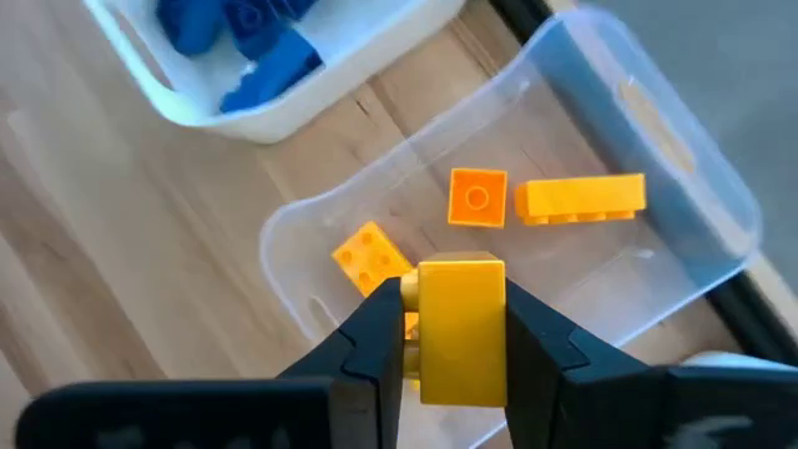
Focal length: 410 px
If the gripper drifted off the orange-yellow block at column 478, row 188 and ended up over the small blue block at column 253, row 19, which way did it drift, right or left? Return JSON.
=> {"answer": "left"}
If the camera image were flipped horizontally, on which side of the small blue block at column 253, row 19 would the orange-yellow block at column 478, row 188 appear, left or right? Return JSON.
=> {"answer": "left"}
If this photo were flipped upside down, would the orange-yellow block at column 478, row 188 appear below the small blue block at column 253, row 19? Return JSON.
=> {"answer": "no"}
